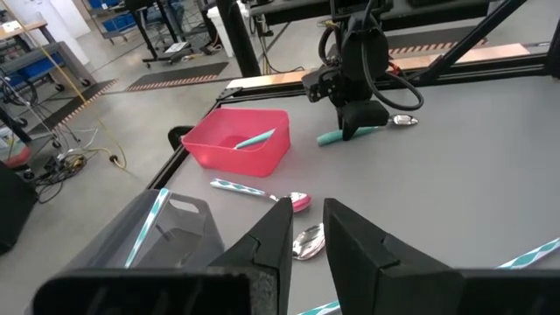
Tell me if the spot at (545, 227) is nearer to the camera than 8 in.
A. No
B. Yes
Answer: A. No
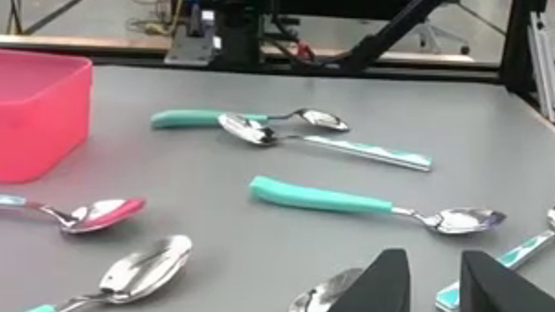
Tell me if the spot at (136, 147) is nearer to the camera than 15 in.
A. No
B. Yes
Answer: A. No
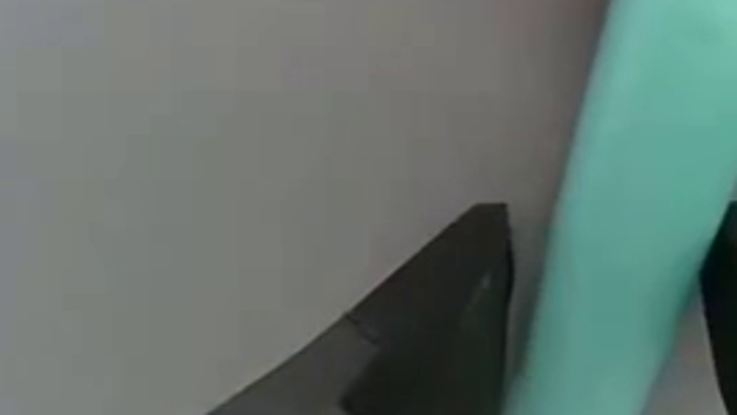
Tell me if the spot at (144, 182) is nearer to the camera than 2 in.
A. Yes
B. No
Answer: B. No
